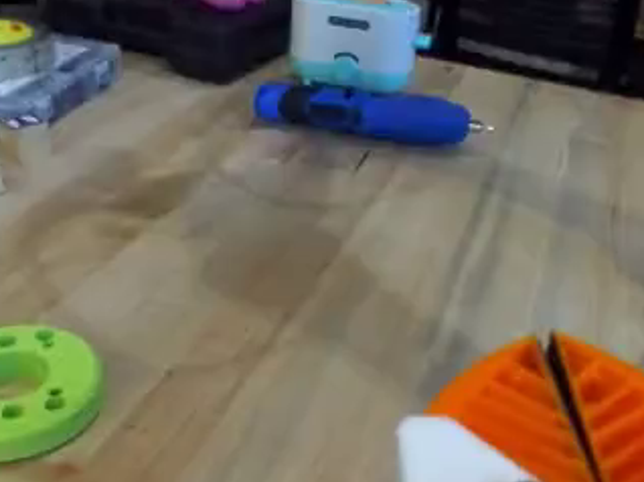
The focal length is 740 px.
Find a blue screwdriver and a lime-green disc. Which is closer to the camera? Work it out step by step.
Blue screwdriver: at (404, 118), depth ≈ 68.3 cm
Lime-green disc: at (7, 391), depth ≈ 38.6 cm
Comparison: 38.6 < 68.3
Closer to the camera: lime-green disc
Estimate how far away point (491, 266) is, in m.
0.550
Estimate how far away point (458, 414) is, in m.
0.135
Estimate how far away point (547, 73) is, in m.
1.818
